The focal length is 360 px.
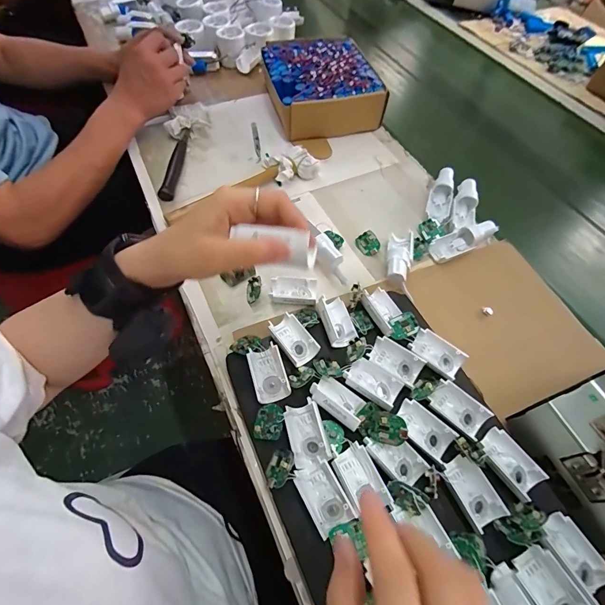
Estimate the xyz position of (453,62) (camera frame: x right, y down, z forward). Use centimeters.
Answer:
(46.0, -73.5, 107.9)

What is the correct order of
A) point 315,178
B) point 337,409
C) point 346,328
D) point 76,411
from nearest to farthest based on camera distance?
point 337,409 → point 346,328 → point 315,178 → point 76,411

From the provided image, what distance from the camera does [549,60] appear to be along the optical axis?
32.74 inches

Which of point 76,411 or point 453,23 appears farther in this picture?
point 76,411

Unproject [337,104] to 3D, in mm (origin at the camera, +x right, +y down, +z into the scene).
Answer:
(59, -331, 590)

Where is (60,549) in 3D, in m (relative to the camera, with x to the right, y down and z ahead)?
(-0.142, 0.145, 0.212)

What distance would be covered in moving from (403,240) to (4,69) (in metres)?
0.809

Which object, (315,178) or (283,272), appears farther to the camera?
(315,178)

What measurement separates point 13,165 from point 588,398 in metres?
0.896

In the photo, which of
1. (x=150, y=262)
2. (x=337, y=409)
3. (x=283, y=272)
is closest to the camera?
(x=150, y=262)

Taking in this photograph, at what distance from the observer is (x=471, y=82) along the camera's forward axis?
1.097 metres

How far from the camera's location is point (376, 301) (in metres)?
0.435

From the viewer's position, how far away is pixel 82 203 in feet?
1.778

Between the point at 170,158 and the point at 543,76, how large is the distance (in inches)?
33.64

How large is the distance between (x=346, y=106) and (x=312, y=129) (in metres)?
0.066

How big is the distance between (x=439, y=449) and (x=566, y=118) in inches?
33.69

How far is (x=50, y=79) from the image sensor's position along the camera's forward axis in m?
0.698

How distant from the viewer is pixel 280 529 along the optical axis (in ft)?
1.088

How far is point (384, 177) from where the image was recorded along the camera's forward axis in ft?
1.962

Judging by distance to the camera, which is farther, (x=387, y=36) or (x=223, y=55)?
(x=387, y=36)

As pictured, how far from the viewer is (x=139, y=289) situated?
288 millimetres

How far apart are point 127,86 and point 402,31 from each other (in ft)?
3.022

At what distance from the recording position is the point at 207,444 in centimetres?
53.7
